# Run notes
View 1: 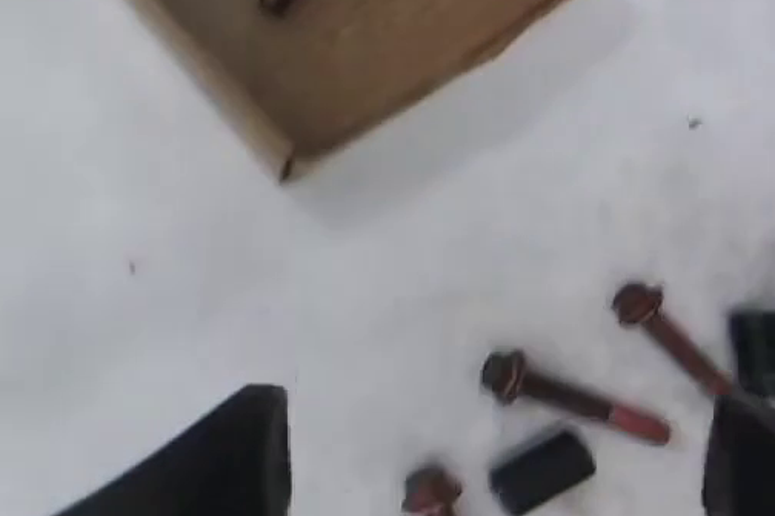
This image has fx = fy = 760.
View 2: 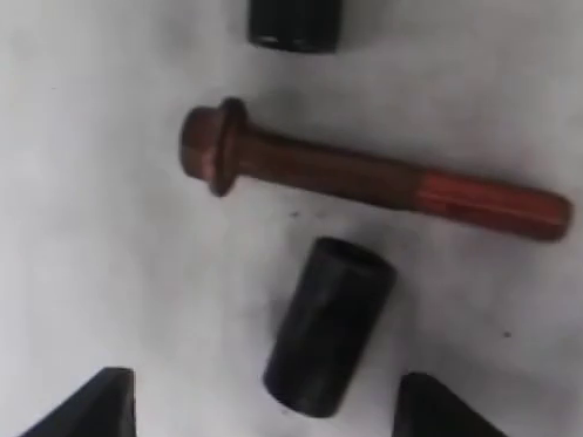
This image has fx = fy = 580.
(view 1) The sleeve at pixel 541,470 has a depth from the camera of 24.8 cm.
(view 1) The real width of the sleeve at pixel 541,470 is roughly 1.9 cm.
